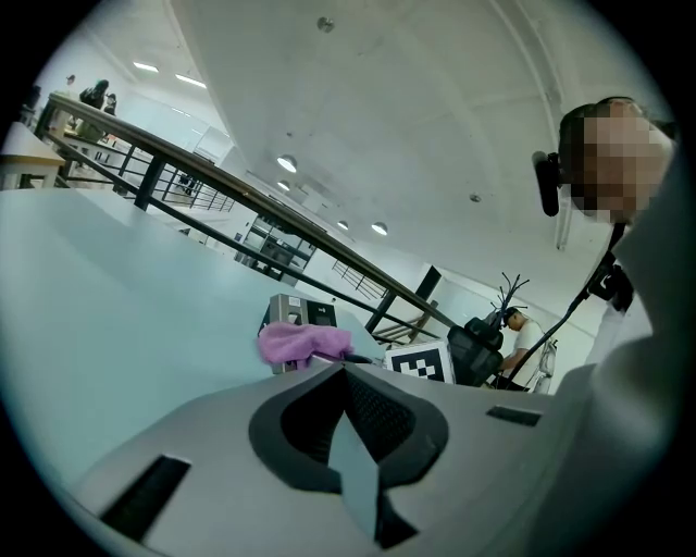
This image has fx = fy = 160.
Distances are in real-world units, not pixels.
pixel x=300, y=160 → pixel x=432, y=197 length: 3.9 meters
measured distance pixel x=357, y=177 to pixel x=397, y=143: 1.6 meters
farther one between pixel x=455, y=350 and pixel x=397, y=143: pixel x=397, y=143
pixel x=300, y=160 minus pixel x=482, y=166 depth: 2.3 meters
estimated depth of pixel x=357, y=177: 3.9 meters
distance from camera to pixel x=464, y=215: 2.9 meters
